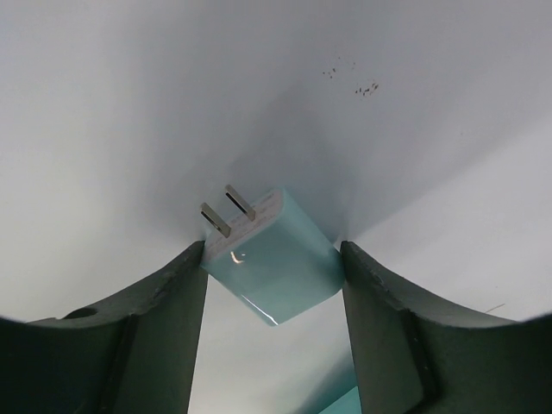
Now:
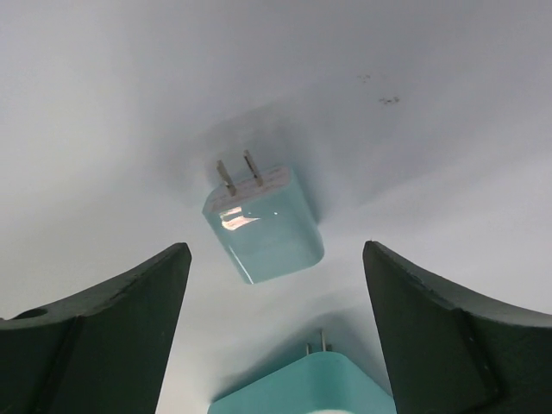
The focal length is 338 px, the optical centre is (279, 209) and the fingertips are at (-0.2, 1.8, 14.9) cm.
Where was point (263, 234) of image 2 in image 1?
[269, 271]
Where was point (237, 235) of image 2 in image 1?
[242, 279]
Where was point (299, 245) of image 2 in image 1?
[312, 275]
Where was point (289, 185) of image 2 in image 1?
[281, 213]
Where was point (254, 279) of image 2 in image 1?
[276, 319]
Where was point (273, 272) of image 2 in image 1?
[294, 309]
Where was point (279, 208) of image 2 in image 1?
[278, 240]
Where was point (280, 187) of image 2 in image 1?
[273, 217]
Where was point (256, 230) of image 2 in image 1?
[260, 268]
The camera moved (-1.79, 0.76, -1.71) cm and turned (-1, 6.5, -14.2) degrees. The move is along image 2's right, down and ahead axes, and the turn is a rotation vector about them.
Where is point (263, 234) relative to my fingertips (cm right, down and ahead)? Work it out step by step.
Match in image 1: (269, 271)
Lens distortion: small
Without the rotation = (269, 271) rotated by (1, -6.5, 14.2) degrees = (216, 257)
Parallax in x = 216 - 263 = -47 px
Pixels from centre = 216 - 279 = -63 px
Depth = (focal length * move right - pixels from centre * move ahead) / parallax = (338 * (-1.79) - (-63) * (-1.71)) / (-47) = (-605.02 - 107.73) / (-47) = -712.75 / (-47) = 15.2 cm
Right of the camera = (x - centre x) * depth / focal length = (263 - 279) * 15.2 / 338 = -0.7 cm
Down from the camera = (y - centre y) * depth / focal length = (234 - 209) * 15.2 / 338 = 1.1 cm
From the fingertips = (right, down, depth) - fingertips = (-0.7, 1.1, 15.2) - (-0.2, 1.8, 14.9) = (-0.5, -0.7, 0.3) cm
Between the fingers? maybe
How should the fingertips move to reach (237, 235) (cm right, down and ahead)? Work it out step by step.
Match in image 1: (242, 279)
Lens distortion: small
Without the rotation = (242, 279) rotated by (1, -6.5, 14.2) degrees = (187, 258)
Parallax in x = 187 - 237 = -50 px
Pixels from centre = 187 - 279 = -92 px
Depth = (focal length * move right - pixels from centre * move ahead) / parallax = (338 * (-1.79) - (-92) * (-1.71)) / (-50) = (-605.02 - 157.32) / (-50) = -762.34 / (-50) = 15.2 cm
Right of the camera = (x - centre x) * depth / focal length = (237 - 279) * 15.2 / 338 = -1.9 cm
Down from the camera = (y - centre y) * depth / focal length = (235 - 209) * 15.2 / 338 = 1.2 cm
From the fingertips = (right, down, depth) - fingertips = (-1.9, 1.2, 15.2) - (-0.2, 1.8, 14.9) = (-1.7, -0.6, 0.3) cm
Between the fingers? maybe
